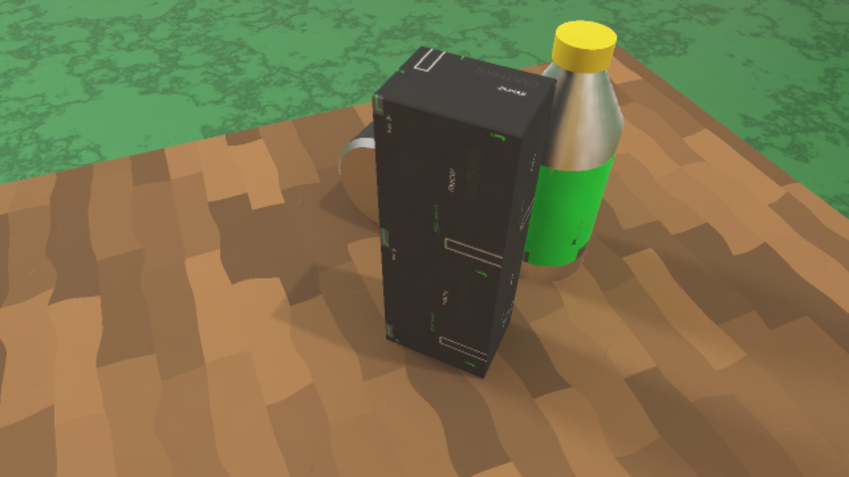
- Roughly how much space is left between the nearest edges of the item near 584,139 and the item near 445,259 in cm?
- 3.8 centimeters.
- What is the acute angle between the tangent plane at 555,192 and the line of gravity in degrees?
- 0°.
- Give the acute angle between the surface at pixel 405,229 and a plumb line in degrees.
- 0°.
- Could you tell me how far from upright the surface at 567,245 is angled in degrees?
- 0°.
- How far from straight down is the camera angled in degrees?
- 44°.
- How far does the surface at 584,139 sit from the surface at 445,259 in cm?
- 9.9 centimeters.
